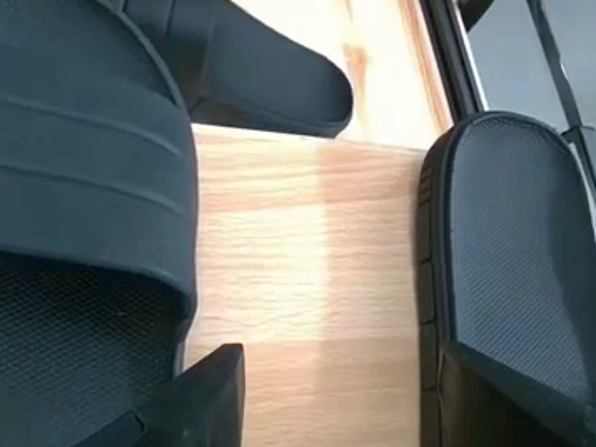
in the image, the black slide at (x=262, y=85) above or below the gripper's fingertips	above
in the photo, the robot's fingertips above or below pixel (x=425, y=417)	above
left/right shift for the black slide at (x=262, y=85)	left 35 millimetres
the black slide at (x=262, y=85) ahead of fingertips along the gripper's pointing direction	316 millimetres
